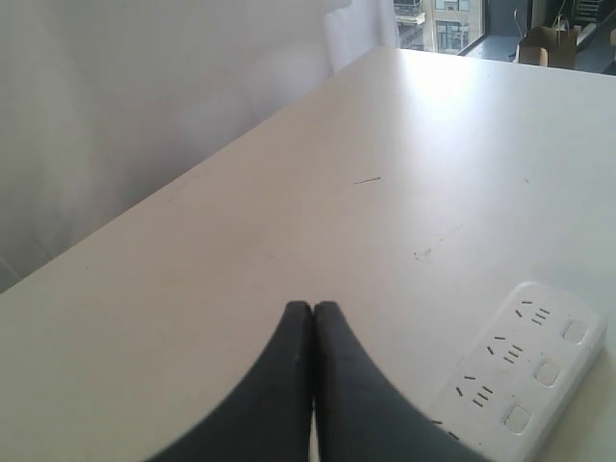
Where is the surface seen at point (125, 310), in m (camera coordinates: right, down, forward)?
(-0.204, 0.114, 0.539)

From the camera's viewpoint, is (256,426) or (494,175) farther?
(494,175)

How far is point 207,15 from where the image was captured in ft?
2.33

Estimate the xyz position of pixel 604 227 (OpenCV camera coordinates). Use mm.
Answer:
(292, 17, 468)

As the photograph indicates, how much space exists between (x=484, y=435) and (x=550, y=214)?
0.27m

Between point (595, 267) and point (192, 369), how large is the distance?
382 millimetres

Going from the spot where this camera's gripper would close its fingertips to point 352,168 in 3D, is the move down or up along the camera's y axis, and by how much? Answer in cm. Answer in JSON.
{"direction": "up", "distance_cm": 9.0}

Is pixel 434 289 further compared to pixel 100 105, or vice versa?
pixel 100 105

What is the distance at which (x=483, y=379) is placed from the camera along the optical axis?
0.35m

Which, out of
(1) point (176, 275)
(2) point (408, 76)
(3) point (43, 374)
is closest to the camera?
(3) point (43, 374)

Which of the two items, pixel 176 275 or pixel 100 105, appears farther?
pixel 100 105

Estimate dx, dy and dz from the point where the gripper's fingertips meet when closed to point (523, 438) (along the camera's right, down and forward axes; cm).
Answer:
(14.3, 12.1, 20.1)

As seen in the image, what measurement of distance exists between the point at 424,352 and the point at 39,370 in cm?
39.0

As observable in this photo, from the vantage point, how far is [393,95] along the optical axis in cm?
83.3

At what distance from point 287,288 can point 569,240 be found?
0.933 ft

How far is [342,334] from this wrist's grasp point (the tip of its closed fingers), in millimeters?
23

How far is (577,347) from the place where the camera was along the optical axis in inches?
14.10

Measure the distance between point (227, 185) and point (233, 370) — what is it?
1.096ft

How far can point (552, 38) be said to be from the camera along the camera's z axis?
1.80 meters

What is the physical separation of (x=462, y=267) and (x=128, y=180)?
50.5 centimetres

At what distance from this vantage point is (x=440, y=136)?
68.6cm

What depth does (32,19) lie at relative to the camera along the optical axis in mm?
553

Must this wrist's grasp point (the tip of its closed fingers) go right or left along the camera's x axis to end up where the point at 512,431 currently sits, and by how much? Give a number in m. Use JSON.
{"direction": "right", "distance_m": 0.138}

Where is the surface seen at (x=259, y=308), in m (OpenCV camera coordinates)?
(-0.049, 0.102, 0.490)

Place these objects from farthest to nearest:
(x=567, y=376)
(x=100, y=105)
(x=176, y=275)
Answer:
(x=100, y=105) → (x=176, y=275) → (x=567, y=376)

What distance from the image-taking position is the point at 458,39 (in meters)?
2.34

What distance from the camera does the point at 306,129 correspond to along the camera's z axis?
2.621 feet
